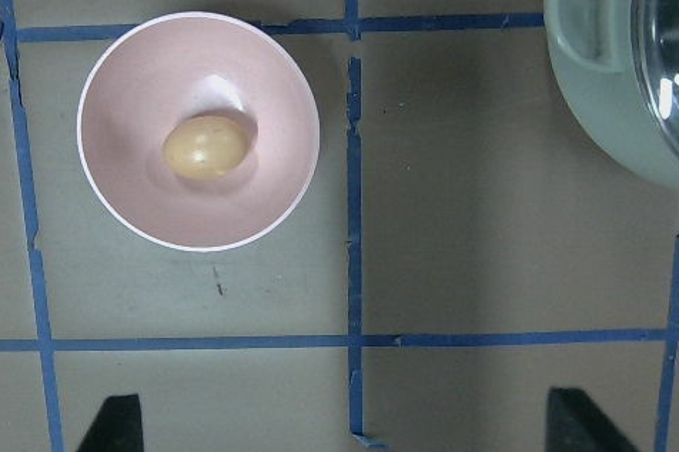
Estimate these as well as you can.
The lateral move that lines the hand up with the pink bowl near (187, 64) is 8.1 cm left.
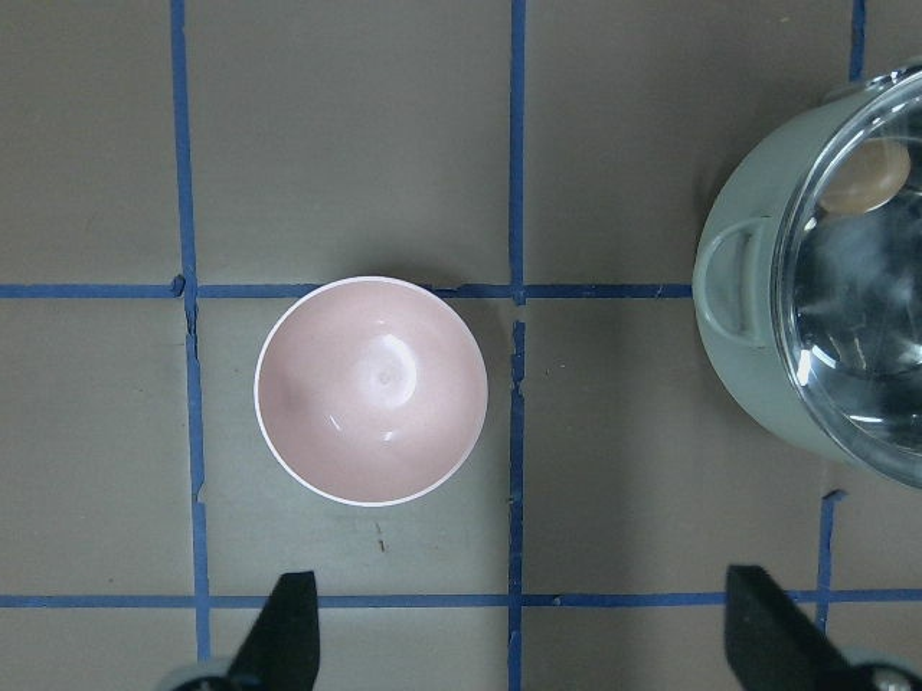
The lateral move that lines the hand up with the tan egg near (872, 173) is 23.9 cm right.
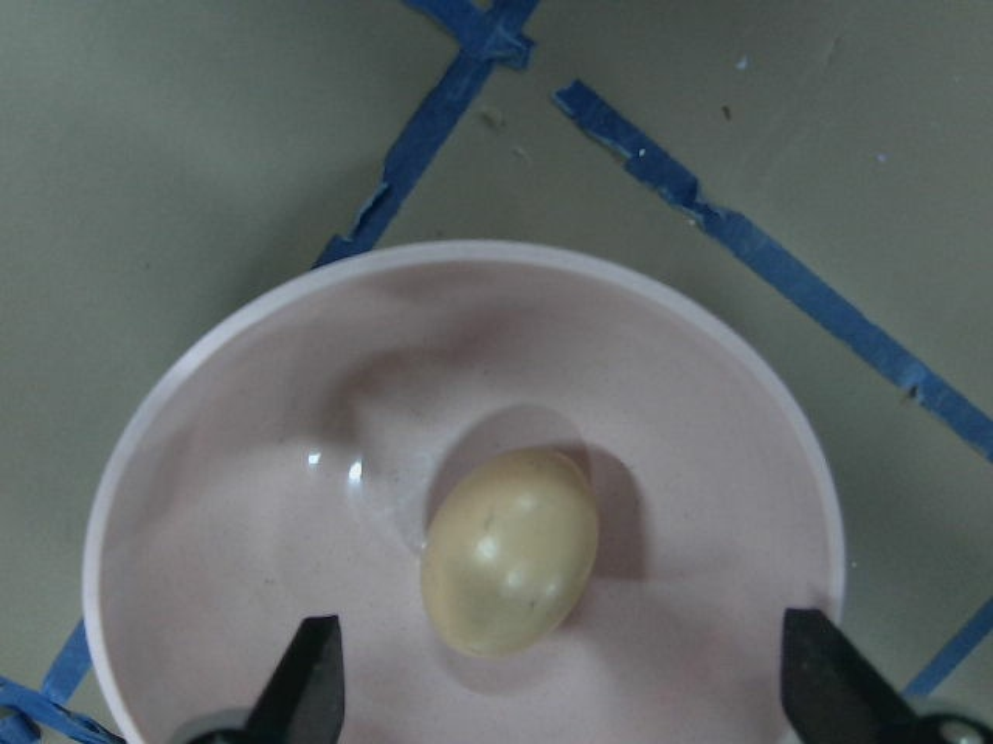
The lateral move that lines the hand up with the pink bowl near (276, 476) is 7.0 cm left.
